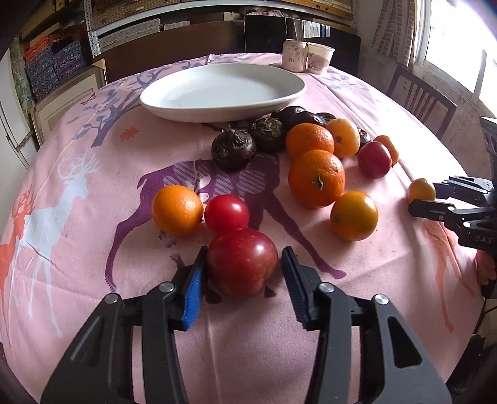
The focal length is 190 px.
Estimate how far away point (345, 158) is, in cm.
19.0
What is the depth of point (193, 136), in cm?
20.7
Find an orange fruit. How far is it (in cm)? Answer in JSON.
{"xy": [316, 177], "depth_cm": 12.4}
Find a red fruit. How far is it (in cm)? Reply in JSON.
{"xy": [242, 258], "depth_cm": 9.0}
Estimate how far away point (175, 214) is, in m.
0.113
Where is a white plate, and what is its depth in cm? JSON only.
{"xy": [218, 91], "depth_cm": 27.5}
